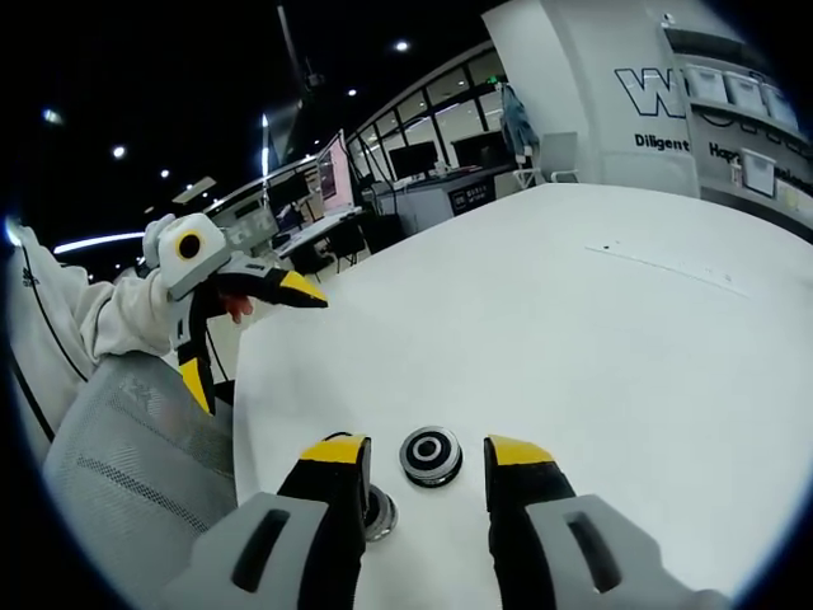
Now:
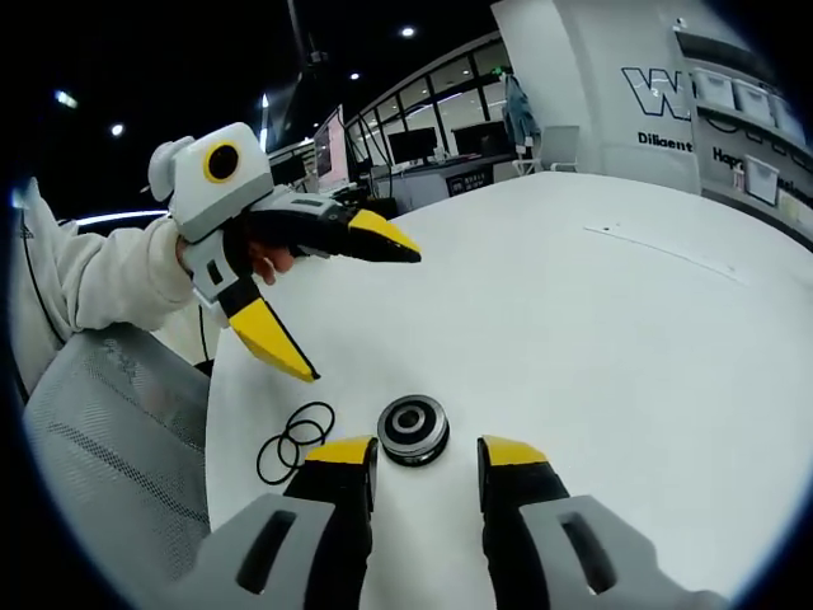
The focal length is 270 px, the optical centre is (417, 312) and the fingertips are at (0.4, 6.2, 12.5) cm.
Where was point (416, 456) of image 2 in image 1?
[433, 479]
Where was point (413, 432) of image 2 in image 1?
[431, 460]
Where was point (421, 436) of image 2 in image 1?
[437, 463]
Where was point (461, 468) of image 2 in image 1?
[472, 487]
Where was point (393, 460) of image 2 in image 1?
[412, 482]
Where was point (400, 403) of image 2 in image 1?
[419, 434]
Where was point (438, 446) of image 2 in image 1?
[453, 471]
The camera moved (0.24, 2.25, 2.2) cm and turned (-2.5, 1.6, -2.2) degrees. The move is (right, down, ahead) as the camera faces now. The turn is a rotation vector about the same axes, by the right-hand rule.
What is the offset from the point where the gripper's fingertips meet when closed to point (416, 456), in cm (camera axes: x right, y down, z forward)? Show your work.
Match in image 1: (433, 479)
Lens distortion: too large to triangulate
Depth by eye ≈ 13.5 cm
Right of the camera ≈ -0.1 cm
Down from the camera ≈ 8.0 cm
Offset = (right, down, depth) - fingertips = (-0.1, 8.0, 13.5) - (0.4, 6.2, 12.5) = (-0.5, 1.8, 1.0) cm
If I closed now, would that point be between the fingertips? maybe
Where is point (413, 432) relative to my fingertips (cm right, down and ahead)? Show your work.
Match in image 1: (431, 460)
Lens distortion: too large to triangulate
Depth by eye ≈ 14.1 cm
Right of the camera ≈ -0.2 cm
Down from the camera ≈ 6.7 cm
Offset = (right, down, depth) - fingertips = (-0.2, 6.7, 14.1) - (0.4, 6.2, 12.5) = (-0.6, 0.5, 1.6) cm
If I closed now, would that point be between the fingertips? no
